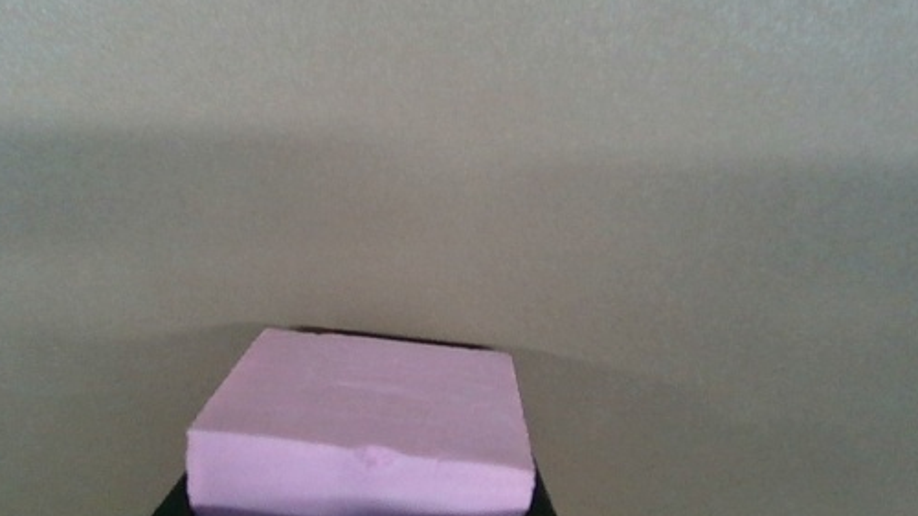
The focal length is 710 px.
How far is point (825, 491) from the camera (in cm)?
18.9
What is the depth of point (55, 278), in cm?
18.6
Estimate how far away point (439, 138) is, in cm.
17.3
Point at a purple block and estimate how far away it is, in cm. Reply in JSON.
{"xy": [358, 467], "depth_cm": 12.4}
